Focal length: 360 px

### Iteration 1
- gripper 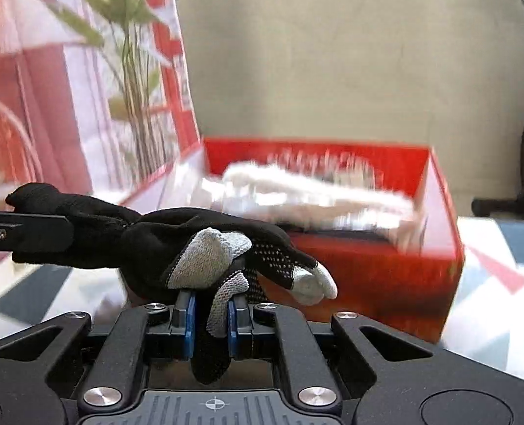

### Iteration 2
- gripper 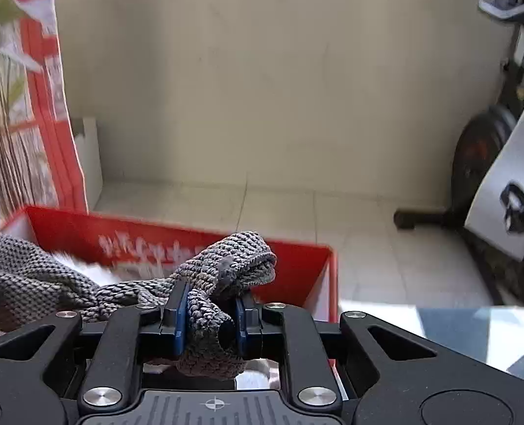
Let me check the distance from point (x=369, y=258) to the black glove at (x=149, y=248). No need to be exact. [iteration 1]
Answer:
They're about 0.16 m apart.
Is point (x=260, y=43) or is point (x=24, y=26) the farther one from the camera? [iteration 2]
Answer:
Farther: point (x=260, y=43)
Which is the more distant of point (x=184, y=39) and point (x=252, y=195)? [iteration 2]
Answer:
Point (x=252, y=195) is further away.
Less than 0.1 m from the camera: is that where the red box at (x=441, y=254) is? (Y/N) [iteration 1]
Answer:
N.
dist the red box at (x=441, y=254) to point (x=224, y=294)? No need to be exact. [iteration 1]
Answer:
About 0.17 m apart.
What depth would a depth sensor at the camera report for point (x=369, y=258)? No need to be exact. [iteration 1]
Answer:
0.24 m or so.
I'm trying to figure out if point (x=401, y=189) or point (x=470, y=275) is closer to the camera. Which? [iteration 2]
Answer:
The closer one is point (x=470, y=275).
